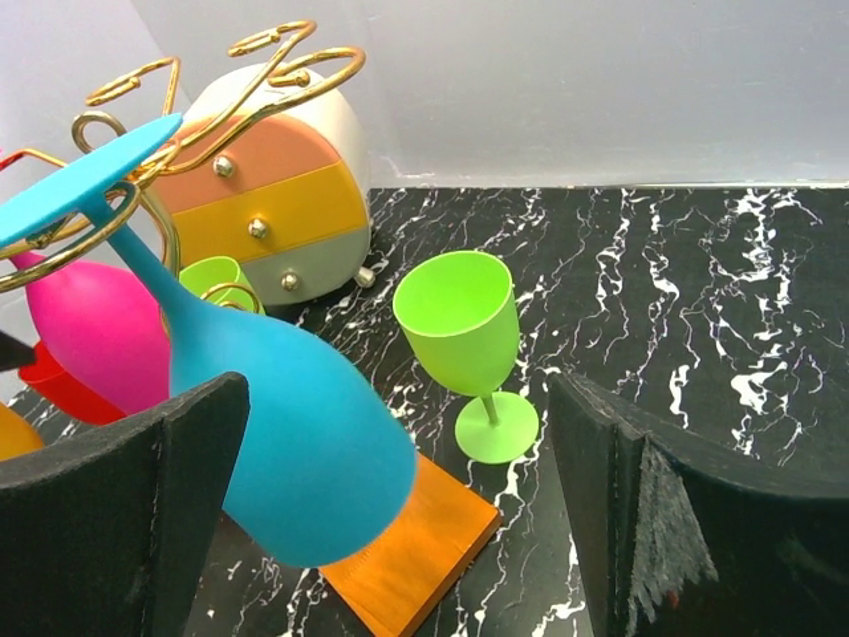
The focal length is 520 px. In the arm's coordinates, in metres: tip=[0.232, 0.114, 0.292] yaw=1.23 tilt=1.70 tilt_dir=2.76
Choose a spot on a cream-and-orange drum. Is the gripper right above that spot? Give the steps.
Cream-and-orange drum: at (279, 205)
Going straight down, the gripper lands: below the image
Error right in the image ≈ -0.181 m
Error up in the image ≈ 0.393 m
Image right, in the arm's axes = (cos(yaw), sin(yaw)) = (cos(1.23), sin(1.23)) = (0.334, 0.942)
Image up, in the arm's axes = (-sin(yaw), cos(yaw)) = (-0.942, 0.334)
Move = error right × image right + error up × image up = -0.181 × (0.334, 0.942) + 0.393 × (-0.942, 0.334) = (-0.431, -0.039) m
Target = tip + move = (0.232, 0.114) + (-0.431, -0.039) = (-0.199, 0.075) m
Length of the move = √((-0.431)² + (-0.039)²) = 0.433 m
Lined up (within 0.02 m)? 0.433 ≥ 0.02, so no
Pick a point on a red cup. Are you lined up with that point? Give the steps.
Red cup: at (45, 374)
Going straight down, the gripper lands: below the image
Error right in the image ≈ -0.358 m
Error up in the image ≈ 0.200 m
Image right, in the arm's axes = (cos(yaw), sin(yaw)) = (cos(1.23), sin(1.23)) = (0.334, 0.942)
Image up, in the arm's axes = (-sin(yaw), cos(yaw)) = (-0.942, 0.334)
Move = error right × image right + error up × image up = -0.358 × (0.334, 0.942) + 0.200 × (-0.942, 0.334) = (-0.308, -0.270) m
Target = tip + move = (0.232, 0.114) + (-0.308, -0.270) = (-0.076, -0.156) m
Length of the move = √((-0.308)² + (-0.270)²) = 0.410 m
Lined up (within 0.02 m)? 0.410 ≥ 0.02, so no
